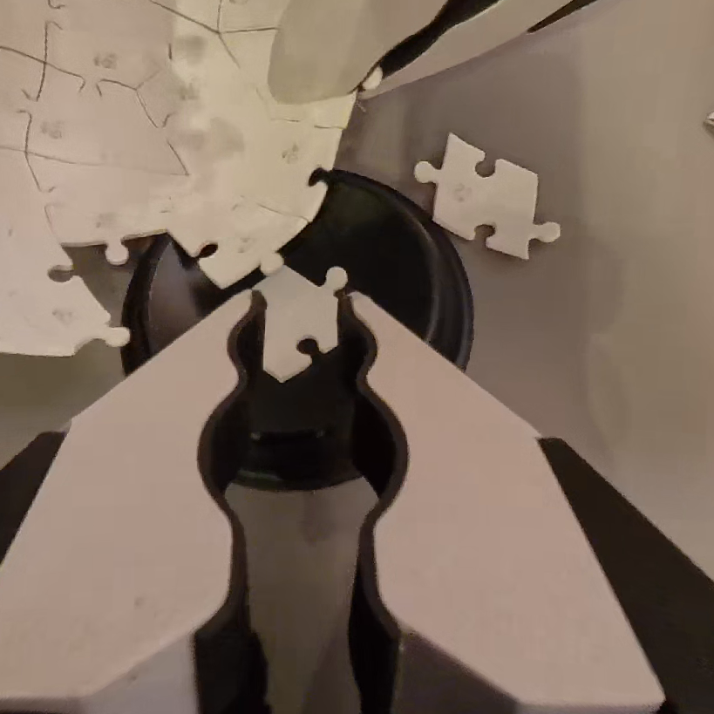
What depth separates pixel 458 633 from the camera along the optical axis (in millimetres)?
70

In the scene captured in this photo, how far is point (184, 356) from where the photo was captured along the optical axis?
109 mm

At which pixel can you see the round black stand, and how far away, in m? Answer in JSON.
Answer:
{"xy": [417, 258], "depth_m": 0.180}

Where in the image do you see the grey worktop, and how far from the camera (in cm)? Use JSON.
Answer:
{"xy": [643, 394], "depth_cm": 17.3}

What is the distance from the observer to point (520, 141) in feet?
0.662

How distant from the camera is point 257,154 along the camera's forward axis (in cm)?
17.5

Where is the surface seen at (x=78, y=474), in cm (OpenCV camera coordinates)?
(-3.5, 1.5, 8.5)

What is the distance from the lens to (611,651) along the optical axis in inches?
2.73

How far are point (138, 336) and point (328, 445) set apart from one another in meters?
0.055

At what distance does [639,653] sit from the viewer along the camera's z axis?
7.0 cm

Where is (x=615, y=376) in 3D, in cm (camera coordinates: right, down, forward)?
(6.1, 0.5, 17.5)

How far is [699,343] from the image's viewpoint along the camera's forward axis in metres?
0.177

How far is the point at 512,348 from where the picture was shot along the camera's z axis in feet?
0.585
